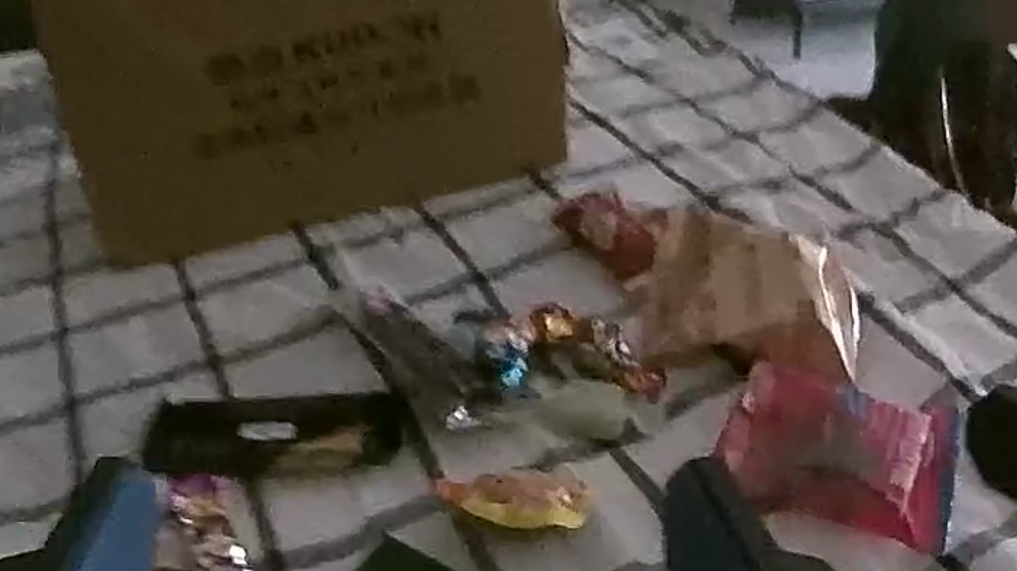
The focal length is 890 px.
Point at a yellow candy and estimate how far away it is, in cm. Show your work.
Position in the image: (521, 502)
Edge pixels: (446, 503), (590, 503)
Apparent size = 590 - 446 = 144 px
Physical size ≈ 4.2 cm
Depth = focal length · physical size / apparent size = 890 · 4.2 / 144 = 26.0 cm
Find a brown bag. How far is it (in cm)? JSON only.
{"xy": [752, 292], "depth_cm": 29.3}
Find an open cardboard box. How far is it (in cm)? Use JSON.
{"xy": [304, 54], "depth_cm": 37.2}
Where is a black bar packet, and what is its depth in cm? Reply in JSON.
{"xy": [275, 437], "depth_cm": 28.6}
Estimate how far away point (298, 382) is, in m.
0.328
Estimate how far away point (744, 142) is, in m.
0.437
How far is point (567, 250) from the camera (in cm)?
37.8
